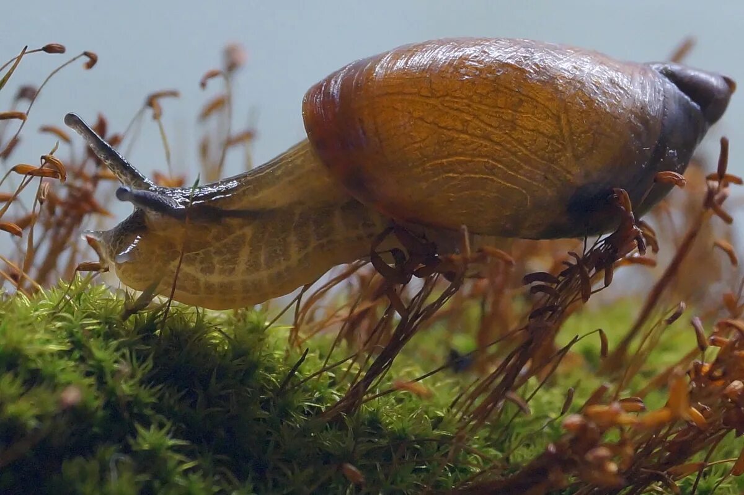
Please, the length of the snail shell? 1.2 centimeters
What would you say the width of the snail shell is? 0.6 centimeters
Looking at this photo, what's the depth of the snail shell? 3.2 centimeters
